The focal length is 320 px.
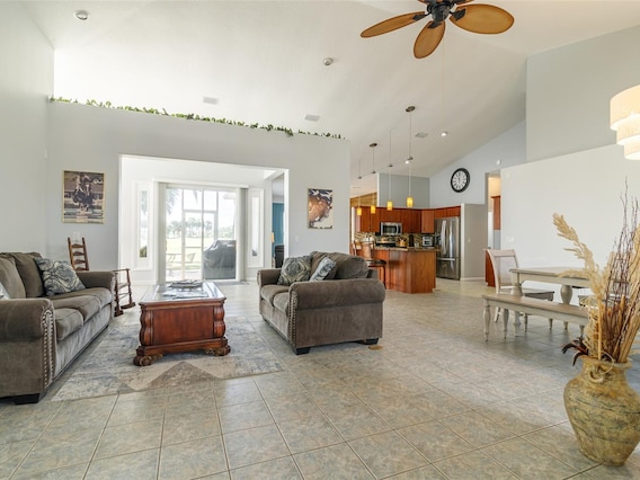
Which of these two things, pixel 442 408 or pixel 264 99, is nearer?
pixel 442 408

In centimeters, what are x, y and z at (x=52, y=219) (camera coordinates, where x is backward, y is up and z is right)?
(-477, 31, -399)

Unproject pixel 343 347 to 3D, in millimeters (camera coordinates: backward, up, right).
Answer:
(-3388, -1127, 240)

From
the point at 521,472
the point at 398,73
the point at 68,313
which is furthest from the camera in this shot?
the point at 398,73

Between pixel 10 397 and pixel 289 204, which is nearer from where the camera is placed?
pixel 10 397

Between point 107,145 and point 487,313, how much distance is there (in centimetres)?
592

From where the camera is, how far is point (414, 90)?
640 cm

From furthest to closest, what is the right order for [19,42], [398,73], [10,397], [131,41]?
[398,73] → [131,41] → [19,42] → [10,397]

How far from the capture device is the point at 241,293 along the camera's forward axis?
669 centimetres

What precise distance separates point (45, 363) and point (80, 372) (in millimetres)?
564

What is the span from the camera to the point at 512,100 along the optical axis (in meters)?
7.46

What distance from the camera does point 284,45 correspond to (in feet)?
16.1

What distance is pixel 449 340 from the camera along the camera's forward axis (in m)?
3.65

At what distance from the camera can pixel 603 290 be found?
1.54 meters

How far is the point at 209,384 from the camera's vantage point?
2471 mm

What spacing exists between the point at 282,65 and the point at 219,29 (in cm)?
111

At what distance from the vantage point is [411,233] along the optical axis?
10.9 meters

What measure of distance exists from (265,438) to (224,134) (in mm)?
5205

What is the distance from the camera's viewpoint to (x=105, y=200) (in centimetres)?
506

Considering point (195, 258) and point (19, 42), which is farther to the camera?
point (195, 258)

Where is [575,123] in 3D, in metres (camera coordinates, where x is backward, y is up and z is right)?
(-5.44, 1.94, 4.25)

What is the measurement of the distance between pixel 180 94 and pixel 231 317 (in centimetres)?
408

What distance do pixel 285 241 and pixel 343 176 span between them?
1840 mm
